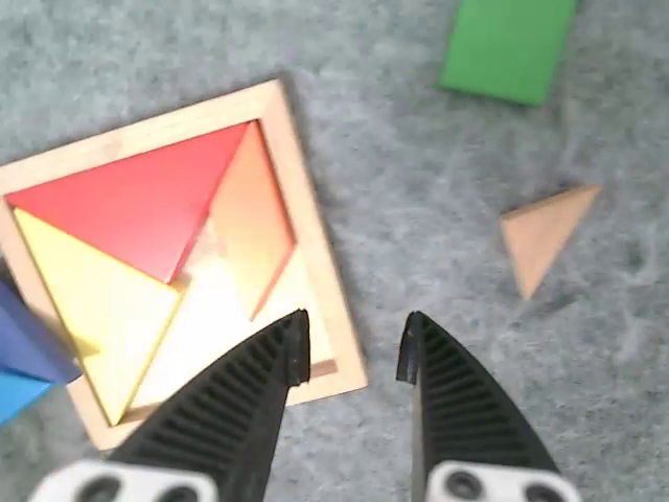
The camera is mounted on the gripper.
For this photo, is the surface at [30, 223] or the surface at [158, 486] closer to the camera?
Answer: surface at [158, 486]
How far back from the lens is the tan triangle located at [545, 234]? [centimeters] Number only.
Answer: 17.3
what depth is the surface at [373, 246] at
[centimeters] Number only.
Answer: 18.7
